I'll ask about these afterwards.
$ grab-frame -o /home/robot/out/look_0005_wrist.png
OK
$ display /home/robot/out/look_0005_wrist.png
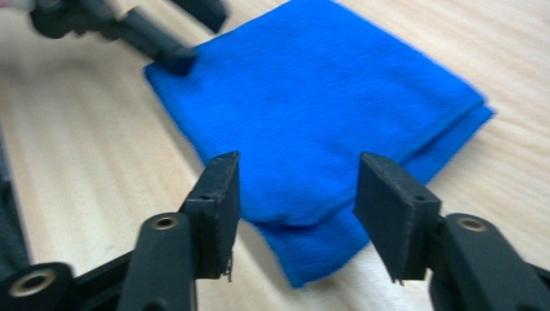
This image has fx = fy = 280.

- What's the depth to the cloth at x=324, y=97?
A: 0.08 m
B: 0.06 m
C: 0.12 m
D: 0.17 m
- D
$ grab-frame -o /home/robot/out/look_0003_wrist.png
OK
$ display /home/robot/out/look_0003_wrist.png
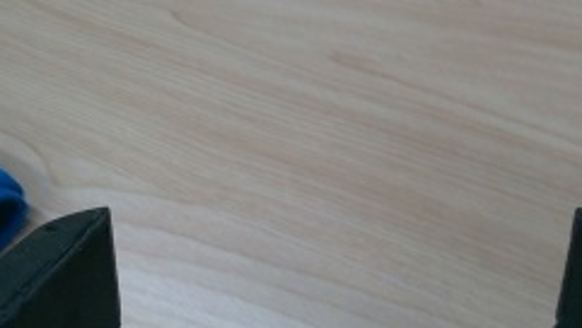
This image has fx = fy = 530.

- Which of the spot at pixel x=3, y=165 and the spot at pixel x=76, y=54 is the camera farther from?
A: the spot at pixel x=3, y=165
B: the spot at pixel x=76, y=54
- B
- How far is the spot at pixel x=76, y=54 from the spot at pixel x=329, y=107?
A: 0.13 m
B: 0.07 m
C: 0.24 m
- A
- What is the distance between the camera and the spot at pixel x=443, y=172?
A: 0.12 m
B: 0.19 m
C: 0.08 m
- B
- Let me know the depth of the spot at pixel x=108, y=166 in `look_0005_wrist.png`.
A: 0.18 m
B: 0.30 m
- A
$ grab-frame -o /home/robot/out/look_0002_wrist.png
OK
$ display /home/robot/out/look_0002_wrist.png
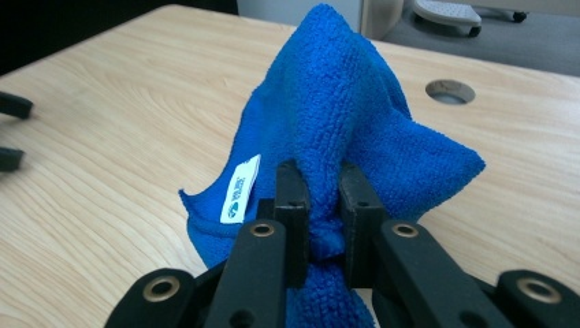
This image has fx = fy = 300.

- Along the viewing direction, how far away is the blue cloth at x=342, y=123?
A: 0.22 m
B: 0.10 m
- B
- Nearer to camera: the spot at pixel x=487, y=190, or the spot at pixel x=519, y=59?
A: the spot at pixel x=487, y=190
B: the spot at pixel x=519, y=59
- A
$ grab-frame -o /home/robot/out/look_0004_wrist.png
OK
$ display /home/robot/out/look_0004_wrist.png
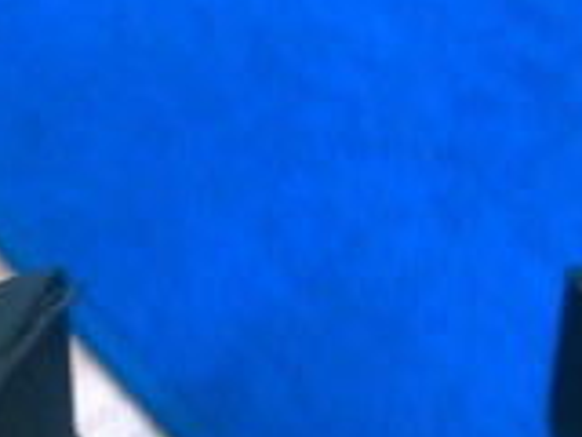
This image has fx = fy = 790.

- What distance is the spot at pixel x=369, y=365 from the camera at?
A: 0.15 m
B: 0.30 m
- A
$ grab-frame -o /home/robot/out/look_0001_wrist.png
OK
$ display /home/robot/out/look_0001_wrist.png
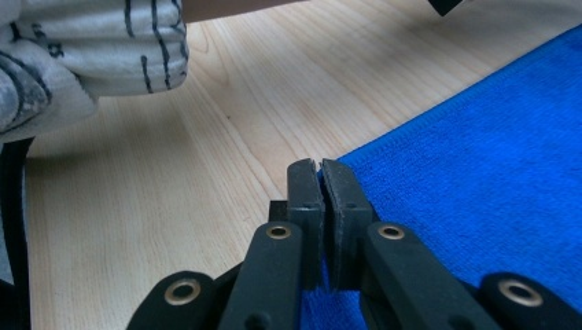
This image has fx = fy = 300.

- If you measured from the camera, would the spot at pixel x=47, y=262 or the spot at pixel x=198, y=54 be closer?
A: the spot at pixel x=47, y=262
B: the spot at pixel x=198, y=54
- A
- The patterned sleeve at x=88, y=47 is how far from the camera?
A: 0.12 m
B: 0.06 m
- A
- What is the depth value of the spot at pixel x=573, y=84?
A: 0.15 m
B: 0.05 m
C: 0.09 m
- A
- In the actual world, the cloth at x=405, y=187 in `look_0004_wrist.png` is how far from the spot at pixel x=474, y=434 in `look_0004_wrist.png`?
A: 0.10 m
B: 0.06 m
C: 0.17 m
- B
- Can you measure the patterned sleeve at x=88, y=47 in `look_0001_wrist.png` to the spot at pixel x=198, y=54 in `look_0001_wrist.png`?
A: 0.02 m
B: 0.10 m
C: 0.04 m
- B
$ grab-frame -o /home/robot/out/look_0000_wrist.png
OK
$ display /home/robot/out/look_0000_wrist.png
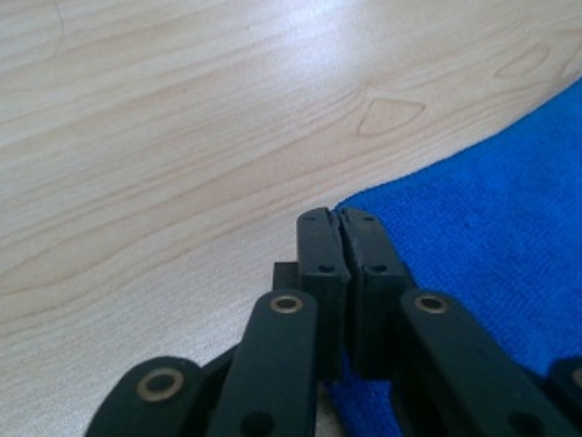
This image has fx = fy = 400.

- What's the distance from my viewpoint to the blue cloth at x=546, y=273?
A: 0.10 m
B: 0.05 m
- A
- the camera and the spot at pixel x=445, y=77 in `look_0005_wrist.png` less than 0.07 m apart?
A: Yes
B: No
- B
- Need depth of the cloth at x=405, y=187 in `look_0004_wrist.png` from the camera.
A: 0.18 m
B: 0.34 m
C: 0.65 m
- A
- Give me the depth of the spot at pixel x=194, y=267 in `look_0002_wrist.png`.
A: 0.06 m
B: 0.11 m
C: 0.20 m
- C
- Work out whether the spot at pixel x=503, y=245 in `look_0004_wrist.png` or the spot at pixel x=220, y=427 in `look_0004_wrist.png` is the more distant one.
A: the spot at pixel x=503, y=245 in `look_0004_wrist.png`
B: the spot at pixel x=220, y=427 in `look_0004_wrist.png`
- A
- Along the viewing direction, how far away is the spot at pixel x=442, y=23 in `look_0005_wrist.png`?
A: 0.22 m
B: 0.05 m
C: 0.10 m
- A
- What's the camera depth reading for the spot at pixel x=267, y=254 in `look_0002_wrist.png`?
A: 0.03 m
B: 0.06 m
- B
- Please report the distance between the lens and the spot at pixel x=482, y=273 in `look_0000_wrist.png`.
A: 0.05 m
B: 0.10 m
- B
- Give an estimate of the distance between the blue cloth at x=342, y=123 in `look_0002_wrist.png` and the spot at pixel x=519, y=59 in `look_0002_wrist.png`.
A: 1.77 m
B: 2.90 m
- A
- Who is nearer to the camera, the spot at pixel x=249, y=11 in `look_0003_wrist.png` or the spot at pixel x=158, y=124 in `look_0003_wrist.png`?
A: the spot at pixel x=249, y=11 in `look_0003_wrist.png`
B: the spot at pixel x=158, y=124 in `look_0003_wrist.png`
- B
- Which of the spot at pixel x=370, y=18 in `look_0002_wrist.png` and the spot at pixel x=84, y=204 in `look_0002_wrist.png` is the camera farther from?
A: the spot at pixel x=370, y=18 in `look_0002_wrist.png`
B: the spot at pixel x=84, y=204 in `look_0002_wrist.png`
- A
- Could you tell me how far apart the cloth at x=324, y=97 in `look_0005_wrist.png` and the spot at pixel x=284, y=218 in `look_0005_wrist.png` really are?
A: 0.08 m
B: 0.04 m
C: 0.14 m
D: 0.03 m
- A
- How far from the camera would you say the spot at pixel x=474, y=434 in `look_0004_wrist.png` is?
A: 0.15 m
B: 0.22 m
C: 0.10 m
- A
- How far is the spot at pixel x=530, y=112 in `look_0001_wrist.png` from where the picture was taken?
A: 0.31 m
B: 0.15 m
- B
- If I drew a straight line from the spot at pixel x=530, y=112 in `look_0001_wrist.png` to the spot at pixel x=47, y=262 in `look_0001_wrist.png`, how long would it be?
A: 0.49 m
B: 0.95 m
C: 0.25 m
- C
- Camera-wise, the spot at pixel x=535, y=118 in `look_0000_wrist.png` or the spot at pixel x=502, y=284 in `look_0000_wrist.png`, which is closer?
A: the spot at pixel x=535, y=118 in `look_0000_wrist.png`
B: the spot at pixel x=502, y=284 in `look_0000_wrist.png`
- B
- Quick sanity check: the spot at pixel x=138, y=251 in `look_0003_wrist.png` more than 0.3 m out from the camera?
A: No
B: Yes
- A
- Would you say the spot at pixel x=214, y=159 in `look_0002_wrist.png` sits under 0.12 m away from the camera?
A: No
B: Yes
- A
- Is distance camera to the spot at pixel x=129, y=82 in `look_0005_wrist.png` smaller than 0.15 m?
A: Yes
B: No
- B
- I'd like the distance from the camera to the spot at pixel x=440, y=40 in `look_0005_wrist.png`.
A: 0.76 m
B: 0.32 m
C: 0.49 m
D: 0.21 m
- D
